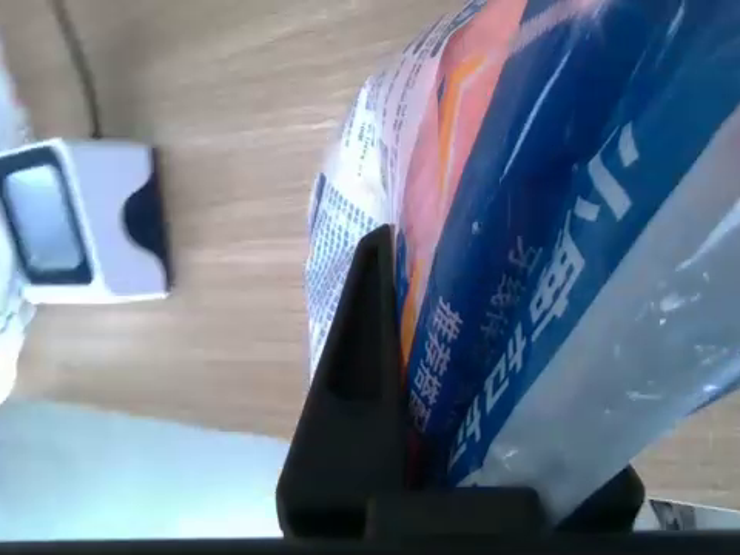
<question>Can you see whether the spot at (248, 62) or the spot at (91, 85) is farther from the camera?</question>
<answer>spot at (91, 85)</answer>
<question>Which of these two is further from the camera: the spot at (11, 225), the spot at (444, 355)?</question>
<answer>spot at (11, 225)</answer>
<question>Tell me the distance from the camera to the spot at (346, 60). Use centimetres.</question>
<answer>28.8</answer>
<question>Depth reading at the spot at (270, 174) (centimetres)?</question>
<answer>32.2</answer>
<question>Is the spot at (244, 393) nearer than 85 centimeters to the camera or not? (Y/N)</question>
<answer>Y</answer>
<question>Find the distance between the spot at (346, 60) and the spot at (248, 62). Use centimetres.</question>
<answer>7.4</answer>
